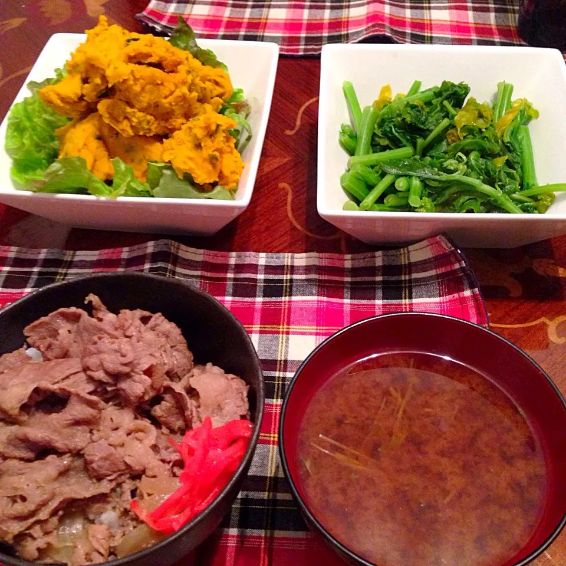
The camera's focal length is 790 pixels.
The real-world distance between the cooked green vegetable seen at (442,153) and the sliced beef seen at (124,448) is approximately 9 inches.
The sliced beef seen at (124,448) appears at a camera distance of 12 inches.
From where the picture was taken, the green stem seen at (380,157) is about 17 inches away.
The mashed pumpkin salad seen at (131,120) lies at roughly 16 inches from the camera.
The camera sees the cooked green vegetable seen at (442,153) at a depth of 17 inches.
